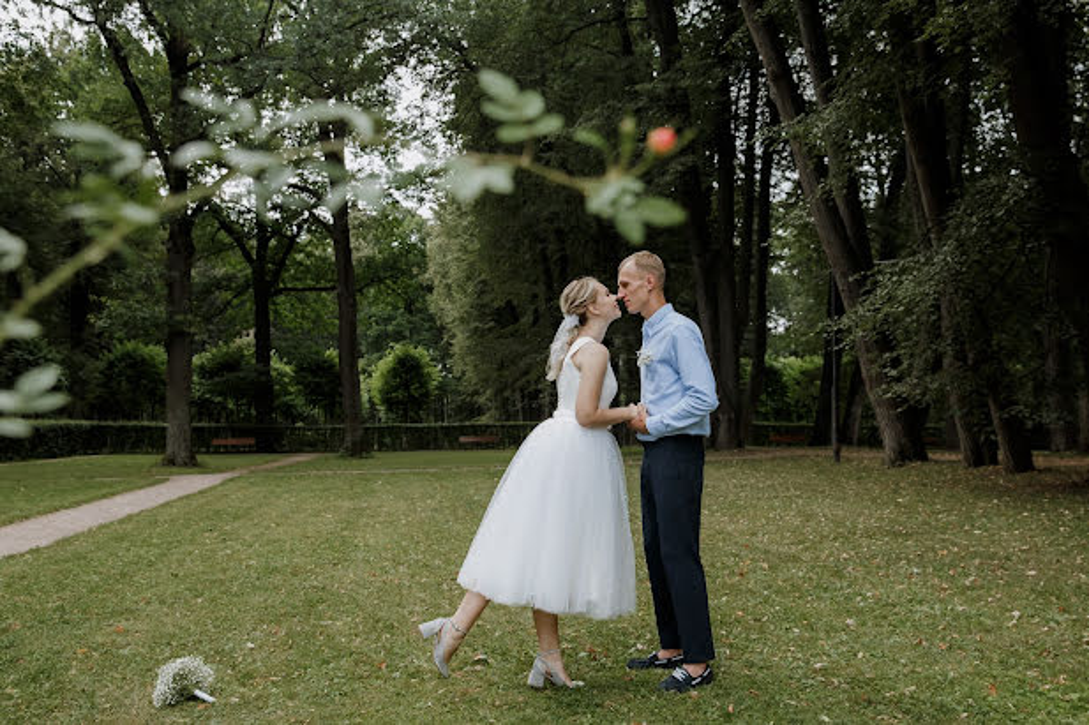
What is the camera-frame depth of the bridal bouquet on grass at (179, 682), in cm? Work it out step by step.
Opposite edges: (154, 682), (214, 681)
Physical size across the view ≈ 31.8 cm
Apparent size = √((214 - 154)² + (682 - 681)²) = 60 px
Focal length ≈ 890 px
Distance = focal length · physical size / apparent size = 890 · 31.8 / 60 = 471.7 cm
